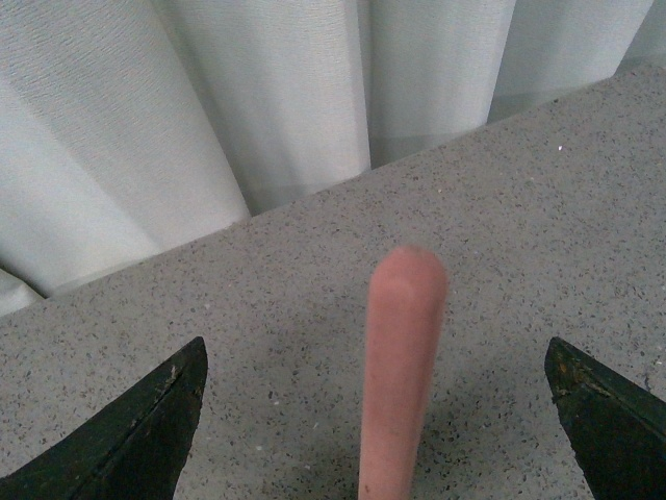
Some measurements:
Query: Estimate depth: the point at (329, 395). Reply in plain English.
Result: Looking through the camera, the point at (329, 395) is about 24.6 centimeters away.
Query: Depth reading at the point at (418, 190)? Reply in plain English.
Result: From where the picture was taken, the point at (418, 190) is about 31.9 centimeters away.
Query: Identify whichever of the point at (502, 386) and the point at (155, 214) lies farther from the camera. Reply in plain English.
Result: Ranking the point at (502, 386) and the point at (155, 214) by depth, the farther comes out as the point at (155, 214).
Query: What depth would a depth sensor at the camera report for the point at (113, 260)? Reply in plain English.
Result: The point at (113, 260) has a depth from the camera of 31.3 centimeters.
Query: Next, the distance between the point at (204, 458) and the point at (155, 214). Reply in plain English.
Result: A string stretched from the point at (204, 458) to the point at (155, 214) would measure 15.8 centimeters.
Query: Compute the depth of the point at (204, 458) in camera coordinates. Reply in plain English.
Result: From the look of it, the point at (204, 458) is 23.5 centimeters from the camera.
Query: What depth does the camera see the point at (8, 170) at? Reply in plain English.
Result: Seen from the camera, the point at (8, 170) lies at a depth of 23.1 centimeters.
